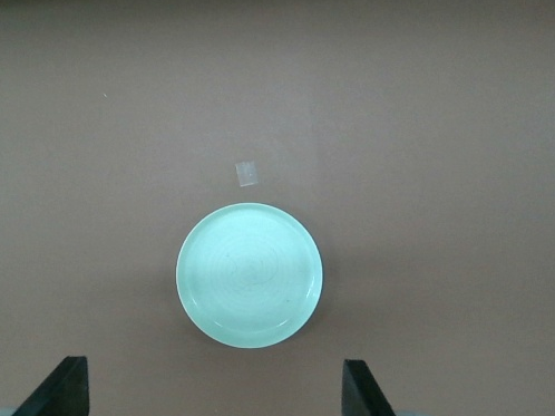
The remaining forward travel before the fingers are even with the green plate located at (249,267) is 39 cm.
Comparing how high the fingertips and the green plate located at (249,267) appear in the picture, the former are lower.
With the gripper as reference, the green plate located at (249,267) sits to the right.
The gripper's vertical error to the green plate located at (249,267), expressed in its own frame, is 5 cm down.
